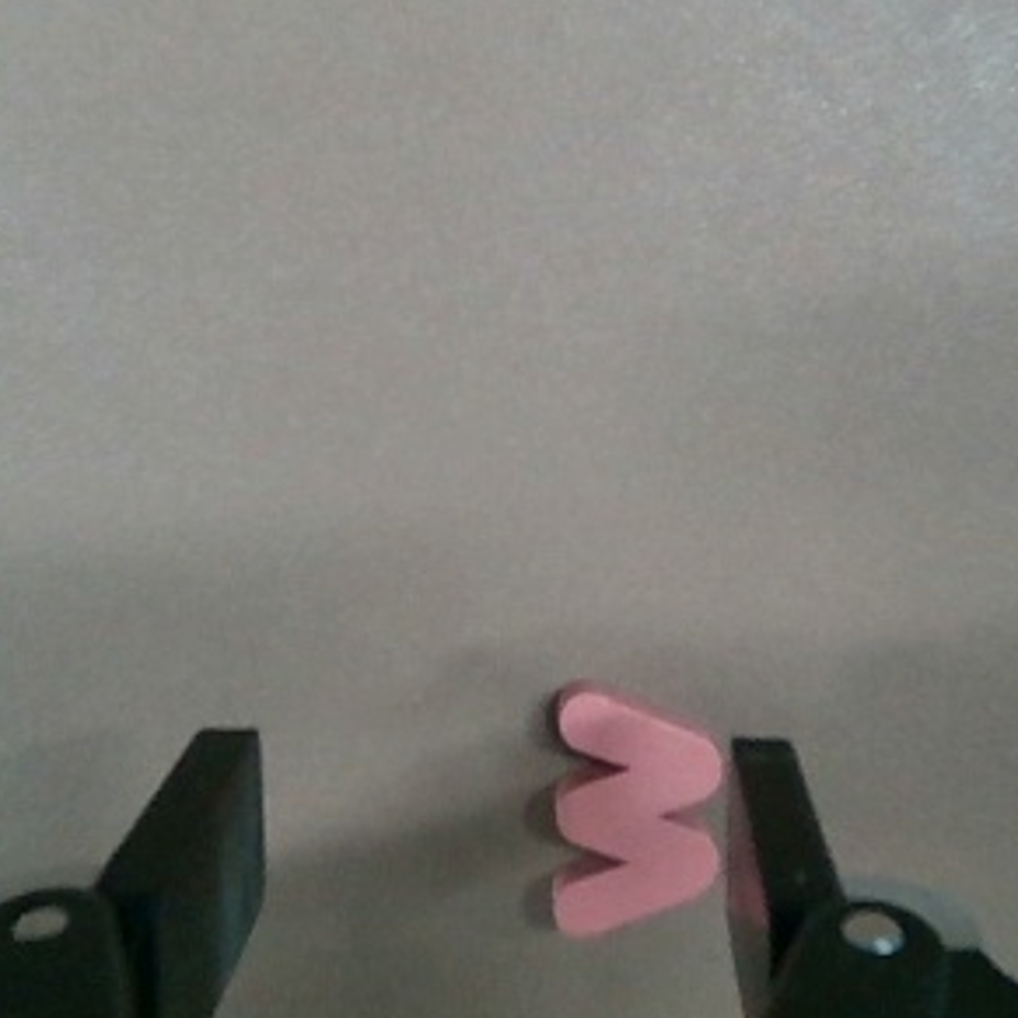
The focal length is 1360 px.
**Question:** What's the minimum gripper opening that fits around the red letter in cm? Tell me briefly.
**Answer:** For the red letter, the width is 2.3 centimetres.

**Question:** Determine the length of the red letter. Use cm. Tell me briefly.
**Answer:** The estimate for the length of the red letter is 3.2 centimetres.

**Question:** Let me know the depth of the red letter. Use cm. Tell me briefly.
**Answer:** The red letter appears at a camera distance of 19.8 centimetres.

